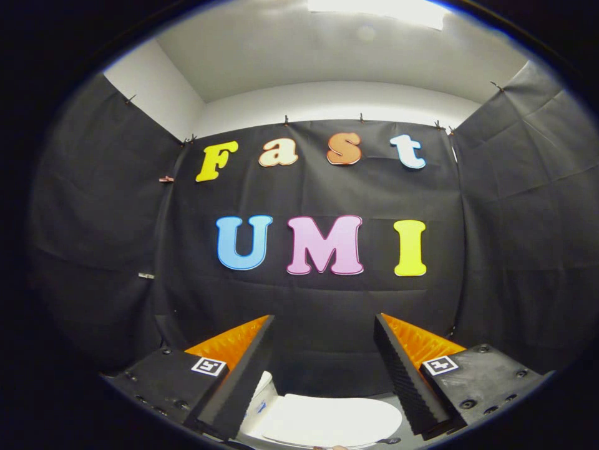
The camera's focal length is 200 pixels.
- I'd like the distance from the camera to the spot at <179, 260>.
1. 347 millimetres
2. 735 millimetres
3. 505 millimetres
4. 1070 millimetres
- 4.
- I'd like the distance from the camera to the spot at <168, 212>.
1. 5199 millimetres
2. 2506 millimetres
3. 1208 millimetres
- 3.
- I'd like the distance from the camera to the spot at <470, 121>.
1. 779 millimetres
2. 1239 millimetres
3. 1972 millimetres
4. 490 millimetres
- 1.
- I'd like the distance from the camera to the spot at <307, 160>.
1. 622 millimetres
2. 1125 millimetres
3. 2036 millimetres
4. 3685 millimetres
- 2.
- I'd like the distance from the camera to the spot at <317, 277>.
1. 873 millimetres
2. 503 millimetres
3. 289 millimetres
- 1.
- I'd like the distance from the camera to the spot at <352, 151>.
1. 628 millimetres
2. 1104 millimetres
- 2.
